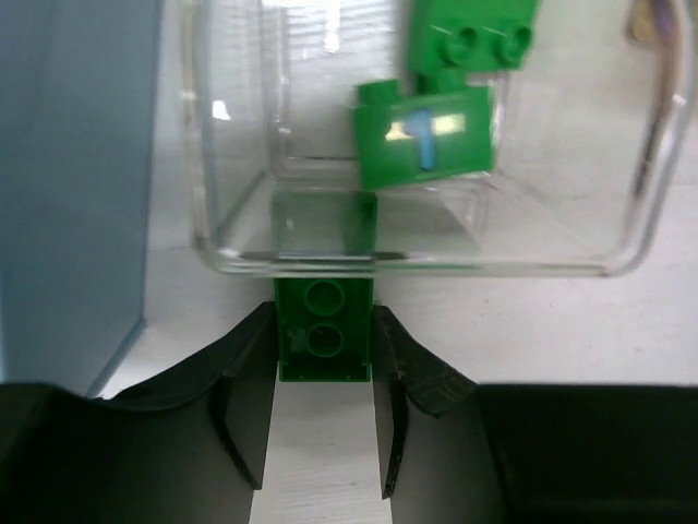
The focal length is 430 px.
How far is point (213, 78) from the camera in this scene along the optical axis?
0.12 meters

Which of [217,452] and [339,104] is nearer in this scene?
[217,452]

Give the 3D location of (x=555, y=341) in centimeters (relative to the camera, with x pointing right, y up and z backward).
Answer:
(8.1, -2.8, -16.1)

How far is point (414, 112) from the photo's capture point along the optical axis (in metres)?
0.10

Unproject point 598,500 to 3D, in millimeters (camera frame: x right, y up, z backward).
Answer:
(17, -16, -29)

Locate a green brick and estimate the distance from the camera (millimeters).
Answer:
(324, 329), 142 millimeters

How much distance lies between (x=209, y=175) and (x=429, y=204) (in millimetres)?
69

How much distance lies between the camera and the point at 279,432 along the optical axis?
173mm

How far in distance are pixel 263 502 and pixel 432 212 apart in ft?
0.48

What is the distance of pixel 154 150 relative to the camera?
0.13 metres

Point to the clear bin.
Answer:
[414, 263]

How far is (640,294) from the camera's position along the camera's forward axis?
6.07 inches

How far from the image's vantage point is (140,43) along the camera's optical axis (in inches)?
4.25

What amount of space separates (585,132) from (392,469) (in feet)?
0.38

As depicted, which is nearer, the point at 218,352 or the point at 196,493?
the point at 196,493

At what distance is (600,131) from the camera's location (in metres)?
0.13

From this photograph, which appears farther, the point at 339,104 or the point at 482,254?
the point at 482,254

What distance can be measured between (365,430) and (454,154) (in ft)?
0.39

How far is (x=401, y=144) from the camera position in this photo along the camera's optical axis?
98 mm

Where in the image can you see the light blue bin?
[65, 164]
